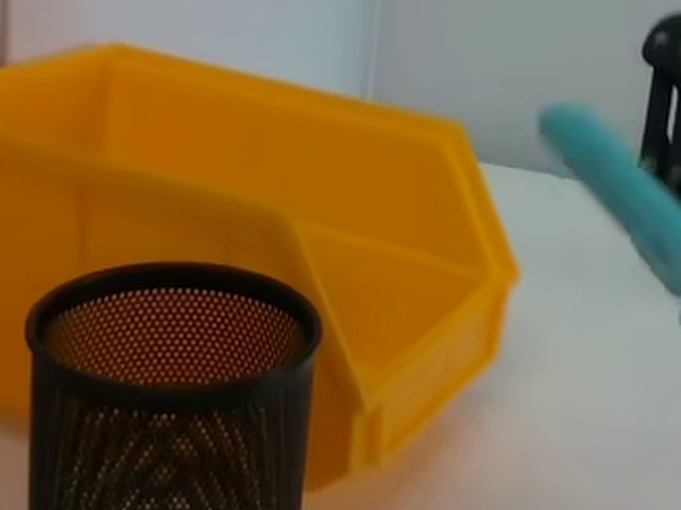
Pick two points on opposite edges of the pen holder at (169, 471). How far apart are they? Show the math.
True span ~ 7.5 cm
Edges: (30, 450), (305, 450)
Span in pixels = 305 - 30 = 275 px
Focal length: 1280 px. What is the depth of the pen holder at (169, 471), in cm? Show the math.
Distance from the camera = focal length * true span / span in pixels = 1280 * 7.5 / 275 = 34.9 cm
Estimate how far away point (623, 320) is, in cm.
65.7
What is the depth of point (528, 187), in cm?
84.5
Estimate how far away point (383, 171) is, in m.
0.544
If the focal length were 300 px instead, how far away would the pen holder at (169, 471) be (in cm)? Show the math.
Distance from the camera = focal length * true span / span in pixels = 300 * 7.5 / 275 = 8.2 cm
